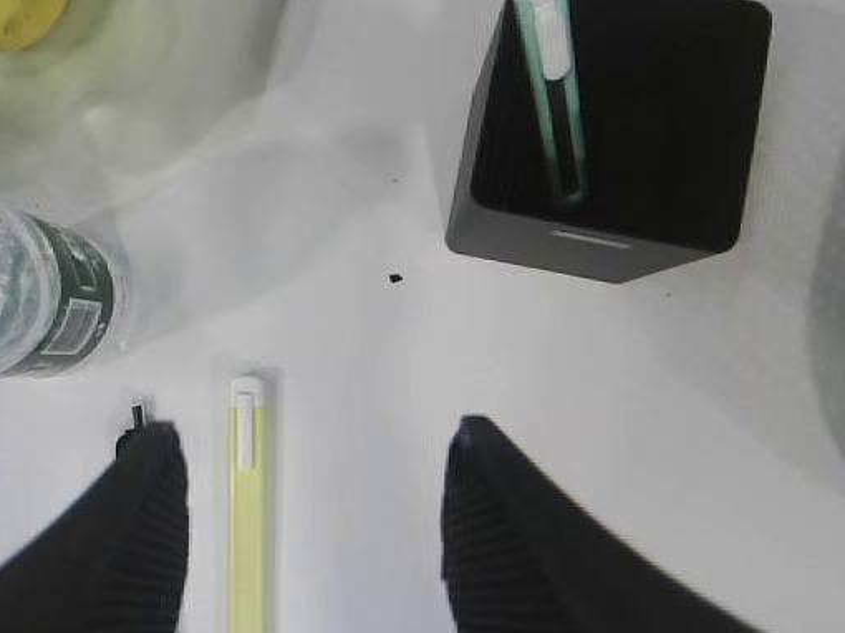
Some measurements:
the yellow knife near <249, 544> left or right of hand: Left
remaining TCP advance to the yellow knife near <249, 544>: 15.3 cm
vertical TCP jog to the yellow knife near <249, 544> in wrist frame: 16.0 cm down
